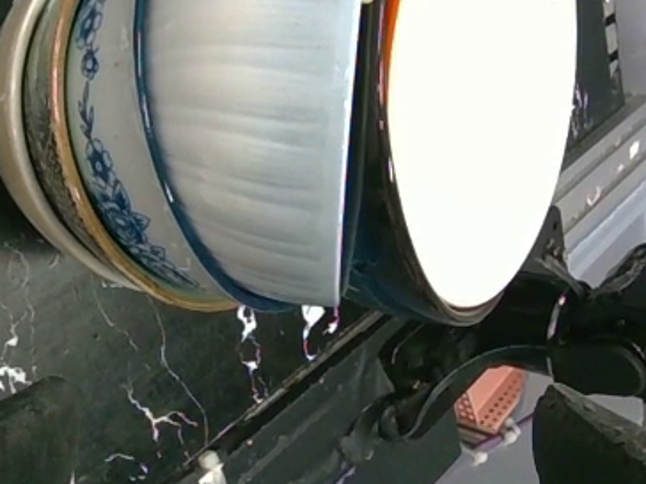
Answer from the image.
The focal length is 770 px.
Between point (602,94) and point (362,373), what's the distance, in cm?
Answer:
Straight line: 33.1 cm.
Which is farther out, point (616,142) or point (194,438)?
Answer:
point (616,142)
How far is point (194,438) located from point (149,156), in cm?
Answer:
20.3 cm
